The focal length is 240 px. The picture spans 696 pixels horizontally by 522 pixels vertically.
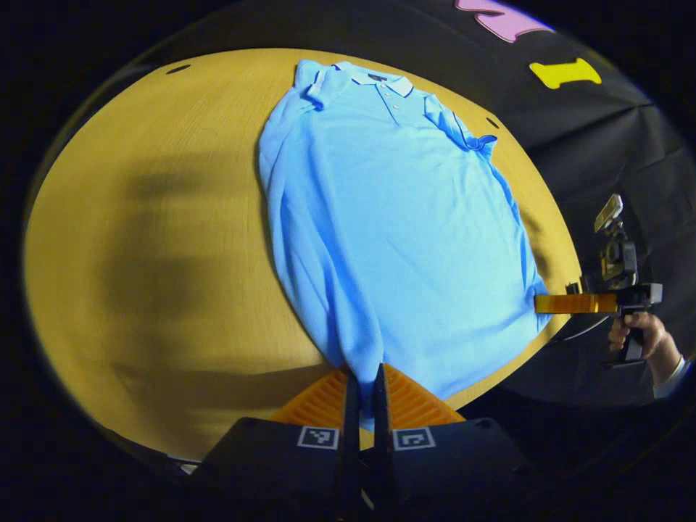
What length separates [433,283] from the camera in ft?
0.590

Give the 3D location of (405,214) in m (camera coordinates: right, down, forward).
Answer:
(0.049, -0.046, 0.191)

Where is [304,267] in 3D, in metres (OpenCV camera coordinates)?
(-0.026, 0.005, 0.139)

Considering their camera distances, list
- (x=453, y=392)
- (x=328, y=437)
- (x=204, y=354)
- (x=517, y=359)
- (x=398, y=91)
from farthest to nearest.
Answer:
(x=398, y=91) > (x=517, y=359) > (x=453, y=392) > (x=204, y=354) > (x=328, y=437)

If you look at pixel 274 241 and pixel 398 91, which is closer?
pixel 274 241

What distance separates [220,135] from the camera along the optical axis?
0.501ft

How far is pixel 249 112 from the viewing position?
0.561ft

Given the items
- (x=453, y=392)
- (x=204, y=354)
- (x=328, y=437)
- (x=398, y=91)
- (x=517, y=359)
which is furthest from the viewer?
(x=398, y=91)

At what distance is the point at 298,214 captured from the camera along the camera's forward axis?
147 millimetres

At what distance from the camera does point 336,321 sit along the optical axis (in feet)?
0.439

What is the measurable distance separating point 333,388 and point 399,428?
0.147ft

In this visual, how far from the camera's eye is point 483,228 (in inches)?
9.21

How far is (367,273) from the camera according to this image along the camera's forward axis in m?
0.160

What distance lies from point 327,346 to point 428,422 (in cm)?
8.0

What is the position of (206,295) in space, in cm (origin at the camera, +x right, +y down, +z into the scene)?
(-8.5, 2.2, 11.9)

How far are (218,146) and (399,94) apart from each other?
303mm

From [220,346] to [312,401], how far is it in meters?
0.065

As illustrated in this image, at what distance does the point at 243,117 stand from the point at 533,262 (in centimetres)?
42.2

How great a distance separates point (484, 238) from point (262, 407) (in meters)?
0.273

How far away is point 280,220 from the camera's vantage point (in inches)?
5.72

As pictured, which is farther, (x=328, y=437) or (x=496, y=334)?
(x=496, y=334)

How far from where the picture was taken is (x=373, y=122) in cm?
22.4

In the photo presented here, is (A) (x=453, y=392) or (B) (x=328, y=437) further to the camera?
(A) (x=453, y=392)
